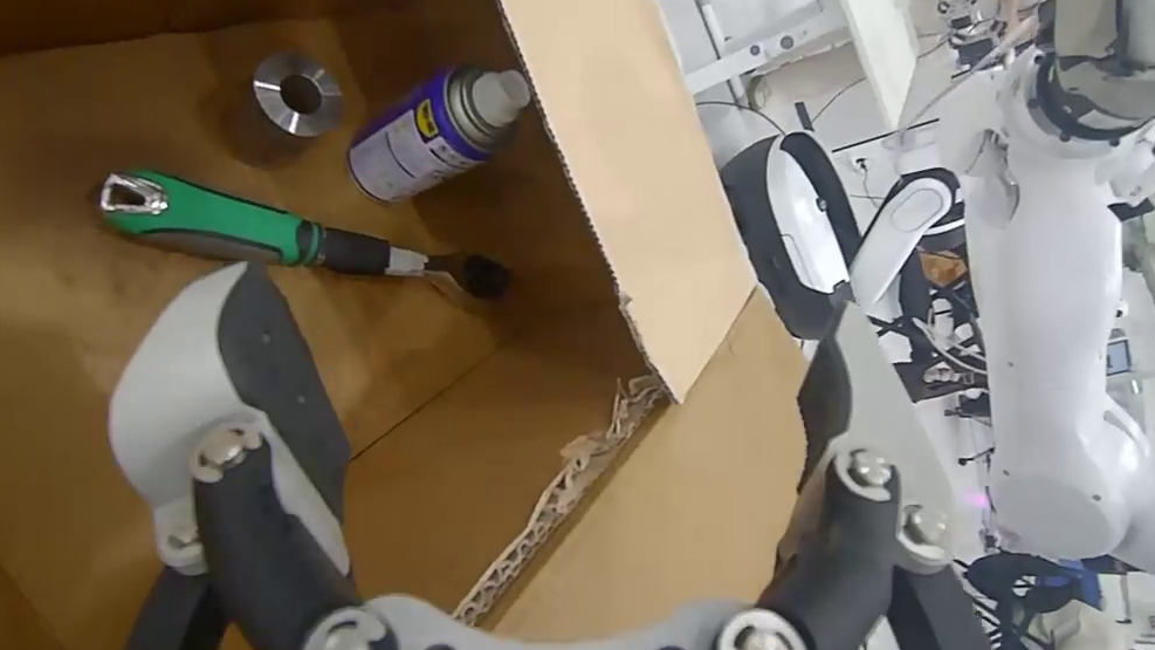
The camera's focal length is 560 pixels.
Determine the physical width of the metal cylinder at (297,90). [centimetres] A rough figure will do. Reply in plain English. The width of the metal cylinder at (297,90) is 3 cm.
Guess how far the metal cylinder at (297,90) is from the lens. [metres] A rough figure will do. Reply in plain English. From the viewpoint of this photo, the metal cylinder at (297,90) is 0.24 m away.
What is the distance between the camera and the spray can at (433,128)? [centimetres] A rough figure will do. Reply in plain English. In camera coordinates, the spray can at (433,128) has a depth of 25 cm.
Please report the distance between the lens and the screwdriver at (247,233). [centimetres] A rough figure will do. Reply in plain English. The z-distance from the camera to the screwdriver at (247,233) is 24 cm.
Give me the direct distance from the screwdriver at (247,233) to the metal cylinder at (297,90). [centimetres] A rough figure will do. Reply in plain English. The distance separating the screwdriver at (247,233) and the metal cylinder at (297,90) is roughly 7 cm.
